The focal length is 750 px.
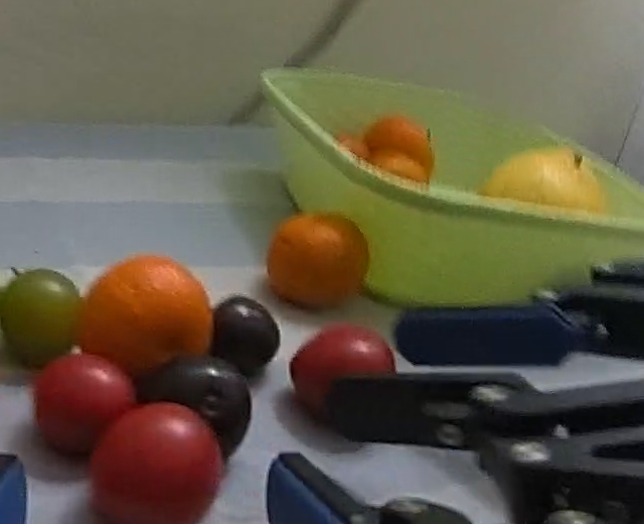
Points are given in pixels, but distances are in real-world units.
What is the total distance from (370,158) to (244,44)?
0.456 feet

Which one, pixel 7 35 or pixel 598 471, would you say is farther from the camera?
pixel 7 35

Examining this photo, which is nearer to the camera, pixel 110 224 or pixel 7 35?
pixel 110 224

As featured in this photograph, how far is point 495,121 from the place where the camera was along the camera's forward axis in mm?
442

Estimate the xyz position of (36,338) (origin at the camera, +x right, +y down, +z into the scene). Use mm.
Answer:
(-80, 21, 198)

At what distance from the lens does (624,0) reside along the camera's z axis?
61.9 centimetres

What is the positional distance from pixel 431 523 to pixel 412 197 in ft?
0.551

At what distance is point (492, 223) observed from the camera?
271 mm

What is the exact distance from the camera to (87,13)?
400mm

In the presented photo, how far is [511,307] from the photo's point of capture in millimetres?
216

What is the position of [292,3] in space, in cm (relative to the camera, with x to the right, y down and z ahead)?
(-1.4, -16.6, 46.4)

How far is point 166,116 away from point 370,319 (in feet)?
0.789

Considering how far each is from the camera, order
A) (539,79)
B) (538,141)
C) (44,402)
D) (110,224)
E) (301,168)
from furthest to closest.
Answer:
(539,79), (538,141), (301,168), (110,224), (44,402)

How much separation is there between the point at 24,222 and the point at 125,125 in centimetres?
16.1

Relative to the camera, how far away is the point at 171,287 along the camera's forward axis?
7.87 inches

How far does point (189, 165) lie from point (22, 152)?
8.8 centimetres

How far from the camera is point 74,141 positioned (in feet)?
1.269

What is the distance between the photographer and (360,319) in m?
0.280

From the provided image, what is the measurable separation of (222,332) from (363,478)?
60 millimetres

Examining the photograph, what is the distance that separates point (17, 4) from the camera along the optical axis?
0.376 metres

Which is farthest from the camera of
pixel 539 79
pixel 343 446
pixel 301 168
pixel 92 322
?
pixel 539 79

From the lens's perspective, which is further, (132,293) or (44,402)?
(132,293)

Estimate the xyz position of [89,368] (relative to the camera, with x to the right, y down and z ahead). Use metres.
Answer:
(-0.057, 0.026, 0.178)
